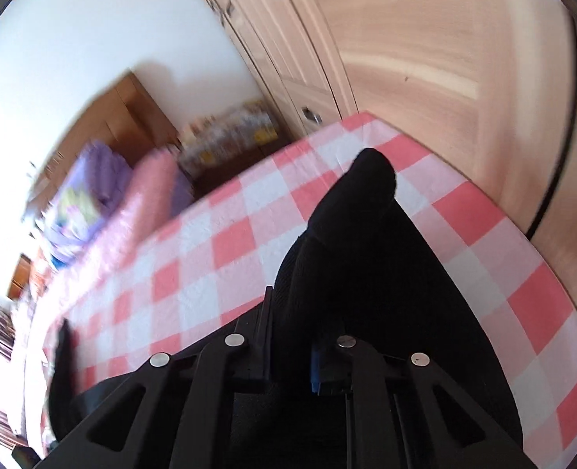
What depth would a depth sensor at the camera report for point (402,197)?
21.5 centimetres
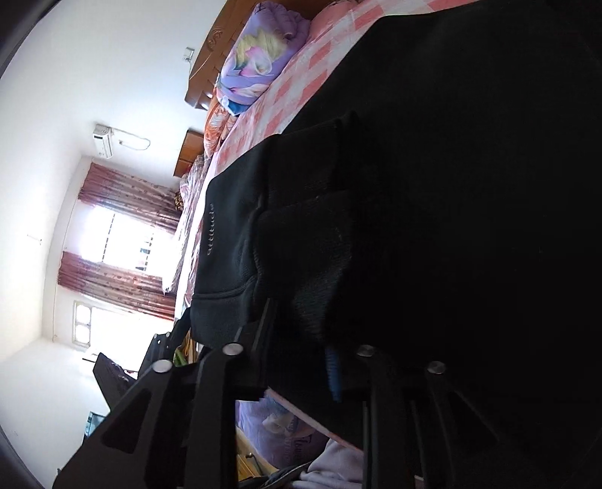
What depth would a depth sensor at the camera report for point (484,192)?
7.2 centimetres
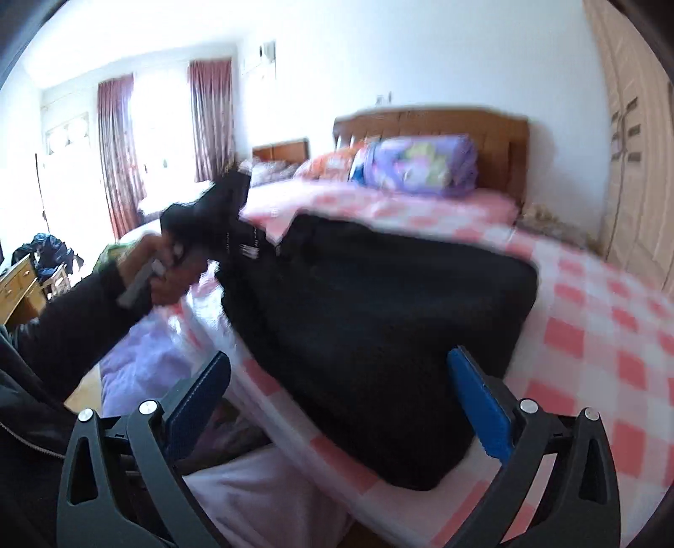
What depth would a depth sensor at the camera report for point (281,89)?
265.3 centimetres
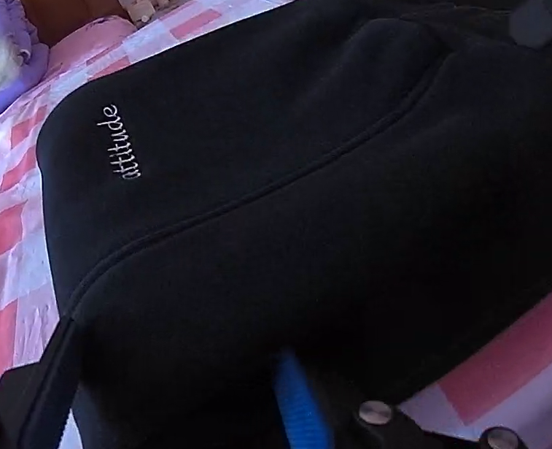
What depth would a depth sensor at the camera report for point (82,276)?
12.8 centimetres
